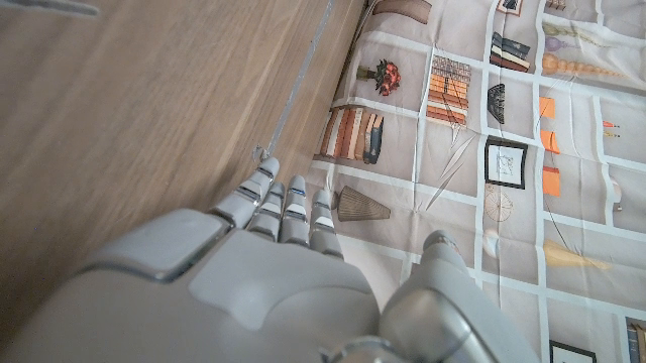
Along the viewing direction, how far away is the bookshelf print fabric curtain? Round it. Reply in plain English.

From the viewpoint of this photo, the bookshelf print fabric curtain is 56 centimeters away.

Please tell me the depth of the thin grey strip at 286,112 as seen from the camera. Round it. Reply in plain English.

The distance from the camera to the thin grey strip at 286,112 is 28 centimeters.

